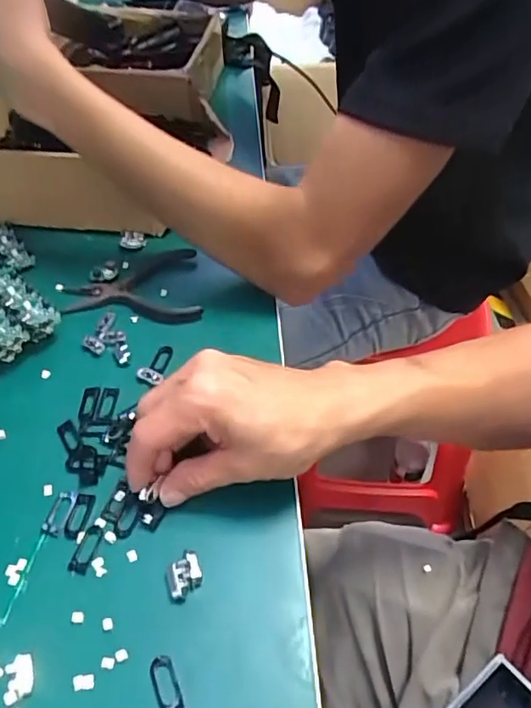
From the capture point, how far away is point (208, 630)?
0.972 ft

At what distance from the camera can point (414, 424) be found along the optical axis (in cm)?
33.8

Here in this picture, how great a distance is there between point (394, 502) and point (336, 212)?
2.384 feet

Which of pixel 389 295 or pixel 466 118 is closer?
pixel 466 118

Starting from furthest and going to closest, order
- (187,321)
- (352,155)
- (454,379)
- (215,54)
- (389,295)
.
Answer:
(215,54)
(389,295)
(187,321)
(352,155)
(454,379)

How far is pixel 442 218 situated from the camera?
0.576m

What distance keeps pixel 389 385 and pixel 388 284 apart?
0.357 metres

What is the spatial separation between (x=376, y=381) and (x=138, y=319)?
20.7cm

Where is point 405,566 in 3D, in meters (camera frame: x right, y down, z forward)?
(0.117, 0.177, 0.454)

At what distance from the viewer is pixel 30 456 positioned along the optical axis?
1.195 ft

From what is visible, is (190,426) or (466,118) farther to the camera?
(466,118)

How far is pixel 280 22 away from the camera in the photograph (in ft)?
4.065

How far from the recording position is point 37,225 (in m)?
0.522

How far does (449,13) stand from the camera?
13.72 inches

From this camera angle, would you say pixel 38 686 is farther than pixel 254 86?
No

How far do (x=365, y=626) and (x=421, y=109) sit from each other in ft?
1.304

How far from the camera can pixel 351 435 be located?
319mm

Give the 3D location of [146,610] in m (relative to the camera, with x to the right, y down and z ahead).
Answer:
(-0.066, 0.142, 0.301)

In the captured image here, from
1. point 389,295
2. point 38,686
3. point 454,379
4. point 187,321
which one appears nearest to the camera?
point 38,686

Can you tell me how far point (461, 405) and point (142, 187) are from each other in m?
0.276

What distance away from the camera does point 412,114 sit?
14.70 inches

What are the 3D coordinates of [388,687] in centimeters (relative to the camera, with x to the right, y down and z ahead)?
(9.8, 26.6, 43.4)

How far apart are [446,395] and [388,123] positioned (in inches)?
7.65
